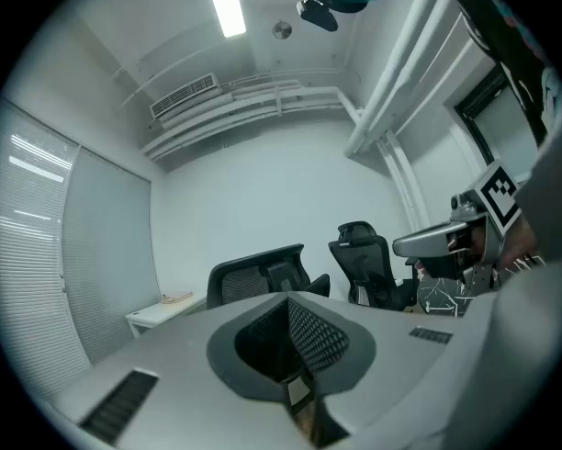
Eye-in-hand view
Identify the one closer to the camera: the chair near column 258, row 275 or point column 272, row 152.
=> The chair near column 258, row 275, by the look of it.
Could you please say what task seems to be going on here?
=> Someone seems to be handling a device with a square marker in an office, but the exact task isn't clear.
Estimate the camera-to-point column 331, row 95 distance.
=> Estimated at 144 cm.
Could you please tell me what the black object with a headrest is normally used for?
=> Sitting on
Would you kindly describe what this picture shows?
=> A fisheye view of a white-walled room with black mesh office chairs, window blinds, pipes near the ceiling, and a device with a black-and-white square marker on the right.
